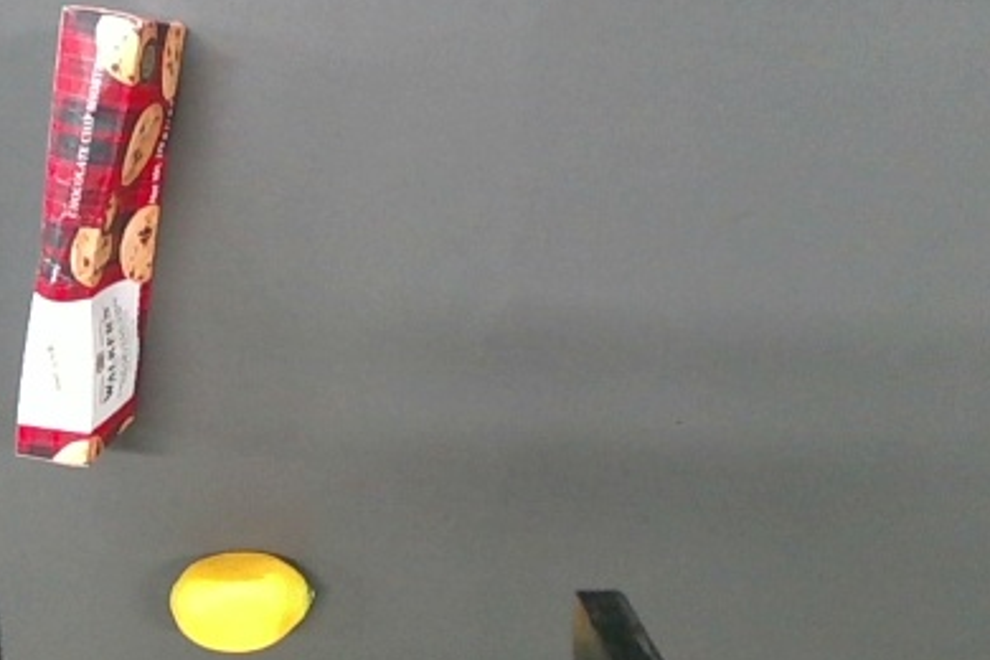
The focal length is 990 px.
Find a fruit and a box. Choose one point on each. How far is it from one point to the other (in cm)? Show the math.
Fruit: pixel (239, 602), depth ≈ 56.9 cm
Box: pixel (100, 270), depth ≈ 50.1 cm
Difference across the image ≈ 20.2 cm
Depth difference = 56.9 - 50.1 = 6.8 cm
Total distance = sqrt(difference across the image^2 + depth difference^2) = sqrt(20.2^2 + 6.8^2) = 21.3 cm
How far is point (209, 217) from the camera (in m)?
0.562
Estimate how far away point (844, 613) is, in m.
0.622
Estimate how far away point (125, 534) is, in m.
0.598
